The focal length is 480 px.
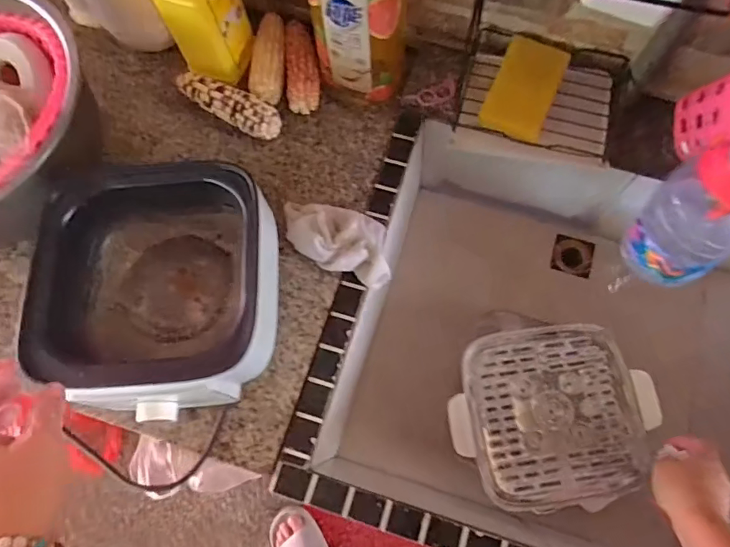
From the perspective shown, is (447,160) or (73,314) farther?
(447,160)

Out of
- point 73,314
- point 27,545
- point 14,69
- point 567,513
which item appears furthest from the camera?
point 567,513

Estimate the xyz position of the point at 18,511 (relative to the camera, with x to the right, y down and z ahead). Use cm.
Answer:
(-22.2, 15.3, 31.9)

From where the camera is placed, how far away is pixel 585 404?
64.2 centimetres

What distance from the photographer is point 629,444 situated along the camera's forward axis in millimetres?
630

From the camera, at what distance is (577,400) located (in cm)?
64.2

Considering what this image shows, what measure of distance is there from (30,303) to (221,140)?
312 millimetres

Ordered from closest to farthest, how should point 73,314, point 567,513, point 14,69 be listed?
point 73,314
point 14,69
point 567,513

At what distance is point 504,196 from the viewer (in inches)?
32.80

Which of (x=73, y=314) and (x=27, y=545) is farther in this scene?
(x=73, y=314)

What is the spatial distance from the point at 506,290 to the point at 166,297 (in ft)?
2.019

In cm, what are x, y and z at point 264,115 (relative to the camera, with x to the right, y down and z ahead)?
(-12.7, -20.2, 62.6)

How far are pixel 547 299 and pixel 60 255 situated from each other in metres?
0.733

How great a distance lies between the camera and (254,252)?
1.570 ft

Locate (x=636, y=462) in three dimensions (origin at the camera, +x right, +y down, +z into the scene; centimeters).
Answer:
(36.4, 25.4, 62.6)

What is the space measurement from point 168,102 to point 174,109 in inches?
0.51

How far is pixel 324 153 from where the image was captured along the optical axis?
656 millimetres

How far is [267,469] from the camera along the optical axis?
0.531 m

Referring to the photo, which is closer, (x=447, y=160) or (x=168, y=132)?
(x=168, y=132)

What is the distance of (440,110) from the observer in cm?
64.8

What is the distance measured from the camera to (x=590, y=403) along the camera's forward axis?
64.2 centimetres

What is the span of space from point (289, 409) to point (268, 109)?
0.377 m

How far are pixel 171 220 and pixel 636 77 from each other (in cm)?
59.9
